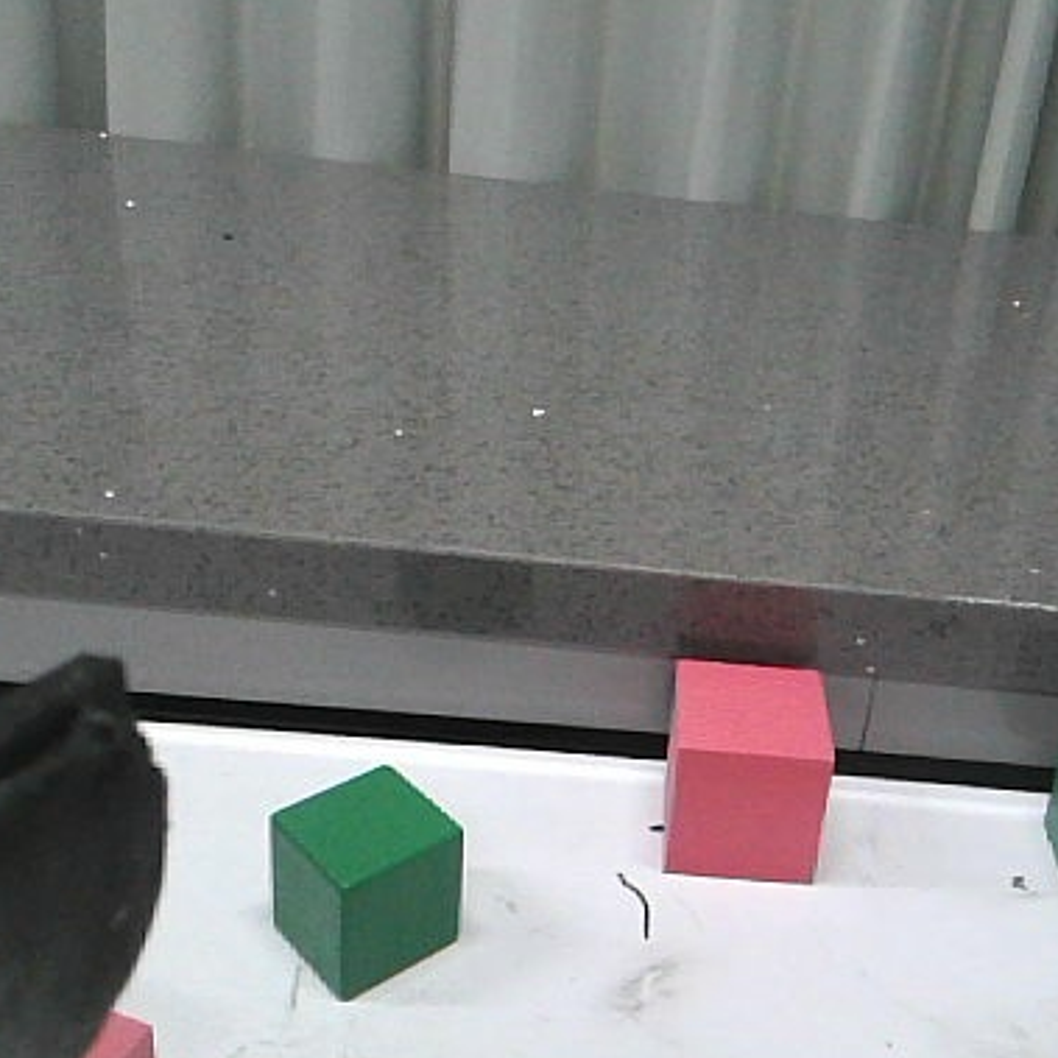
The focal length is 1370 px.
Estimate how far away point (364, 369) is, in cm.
71.9
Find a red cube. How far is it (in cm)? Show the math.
Location: (749, 760)
Endpoints: (740, 878), (758, 669)
Size in the image = √((758 - 740)² + (878 - 669)²) = 210 px
Physical size ≈ 8.1 cm
Distance from the camera = focal length × physical size / size in the image = 1370 × 8.1 / 210 = 52.8 cm
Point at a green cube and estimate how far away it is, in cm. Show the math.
Location: (364, 852)
Endpoints: (278, 923), (460, 831)
Size in the image = √((460 - 278)² + (923 - 831)²) = 204 px
Physical size ≈ 7.3 cm
Distance from the camera = focal length × physical size / size in the image = 1370 × 7.3 / 204 = 49.0 cm
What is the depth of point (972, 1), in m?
1.102
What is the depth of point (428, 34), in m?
1.134
